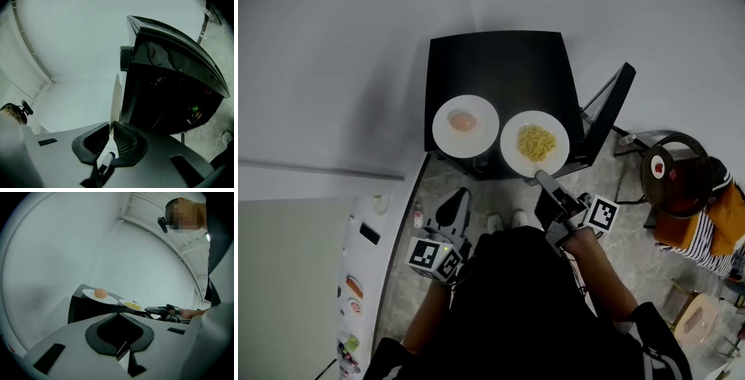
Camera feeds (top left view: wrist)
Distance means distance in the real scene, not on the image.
Operator: Measure how far the spot at pixel (x=106, y=100) and the spot at pixel (x=97, y=75) are from each other.
Robot: Approximately 0.420 m
Operator: What's the spatial distance between the spot at pixel (x=73, y=96) and the spot at pixel (x=90, y=112)?
Robot: Approximately 0.456 m
Operator: How far from the spot at pixel (x=58, y=98) is the spot at pixel (x=63, y=127)?
Robot: Approximately 0.565 m
Operator: Which is at a greater distance from the camera, the spot at pixel (x=73, y=96) or the spot at pixel (x=63, y=127)?
Robot: The spot at pixel (x=73, y=96)
Operator: What depth would a depth sensor at the camera report for the spot at pixel (x=58, y=98)?
Robot: Approximately 0.844 m
Operator: Where along the depth axis is the spot at pixel (x=106, y=100), counting from the camera?
Robot: Approximately 0.824 m
Operator: farther from camera: the spot at pixel (x=90, y=112) or the spot at pixel (x=97, y=75)?
Robot: The spot at pixel (x=97, y=75)
